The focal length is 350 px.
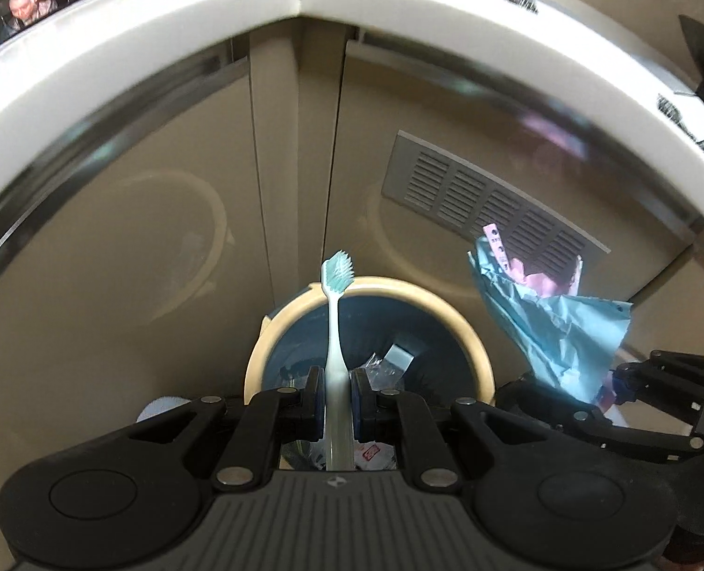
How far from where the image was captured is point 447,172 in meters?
0.301

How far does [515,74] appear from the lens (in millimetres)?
185

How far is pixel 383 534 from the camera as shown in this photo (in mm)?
44

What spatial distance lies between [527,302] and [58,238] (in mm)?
273

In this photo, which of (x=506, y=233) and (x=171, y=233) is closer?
(x=171, y=233)

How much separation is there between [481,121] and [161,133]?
23.8 cm

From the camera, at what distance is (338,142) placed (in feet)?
1.105

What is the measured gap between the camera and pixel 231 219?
322mm

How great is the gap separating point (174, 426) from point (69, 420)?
23.7 centimetres

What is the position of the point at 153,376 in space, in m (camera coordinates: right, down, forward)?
(-0.205, 0.094, 0.310)

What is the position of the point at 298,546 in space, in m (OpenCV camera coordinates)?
(-0.008, 0.039, 0.041)

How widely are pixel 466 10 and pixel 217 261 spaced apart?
31.6 centimetres

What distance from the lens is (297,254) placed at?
0.538 m

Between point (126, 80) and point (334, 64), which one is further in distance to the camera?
point (334, 64)

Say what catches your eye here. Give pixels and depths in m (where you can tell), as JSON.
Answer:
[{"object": "paper", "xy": [557, 325], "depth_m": 0.162}, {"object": "pale toothbrush", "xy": [337, 348]}, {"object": "bin", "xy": [480, 353], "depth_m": 0.396}]

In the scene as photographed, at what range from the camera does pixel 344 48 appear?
0.823 ft

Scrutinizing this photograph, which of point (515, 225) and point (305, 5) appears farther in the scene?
point (515, 225)

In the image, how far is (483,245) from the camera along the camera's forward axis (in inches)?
8.58
